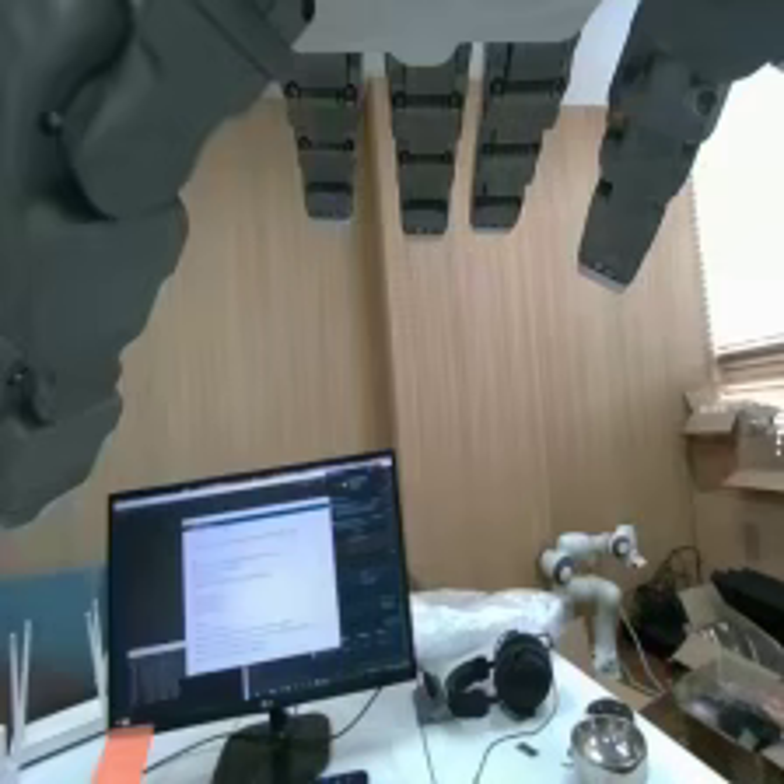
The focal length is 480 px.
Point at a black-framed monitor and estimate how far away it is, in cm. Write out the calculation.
Position in the image: (267, 593)
Opposite edges: (111, 609), (404, 578)
Span in pixels = √((404 - 111)² + (609 - 578)²) = 295 px
Real span ≈ 52.8 cm
Depth = focal length · real span / span in pixels = 480 · 52.8 / 295 = 85.9 cm
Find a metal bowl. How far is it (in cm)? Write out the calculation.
Position in the image: (607, 750)
Opposite edges: (572, 749), (645, 749)
Span in pixels = 645 - 572 = 73 px
Real span ≈ 10.9 cm
Depth = focal length · real span / span in pixels = 480 · 10.9 / 73 = 71.7 cm
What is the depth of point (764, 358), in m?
2.837
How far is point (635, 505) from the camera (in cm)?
297.0
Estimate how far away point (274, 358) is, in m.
2.582
